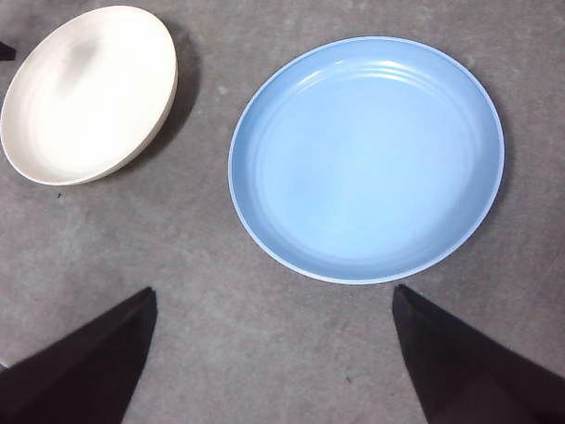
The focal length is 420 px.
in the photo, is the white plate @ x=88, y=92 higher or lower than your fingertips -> Higher.
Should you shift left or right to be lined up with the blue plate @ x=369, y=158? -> Right.
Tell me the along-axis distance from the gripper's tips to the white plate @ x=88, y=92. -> 341 mm.
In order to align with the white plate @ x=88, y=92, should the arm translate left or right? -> Left.
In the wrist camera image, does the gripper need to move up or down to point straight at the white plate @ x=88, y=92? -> Up.
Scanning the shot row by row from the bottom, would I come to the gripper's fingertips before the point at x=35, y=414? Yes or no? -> No.
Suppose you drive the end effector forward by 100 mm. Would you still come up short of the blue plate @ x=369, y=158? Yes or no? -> Yes.
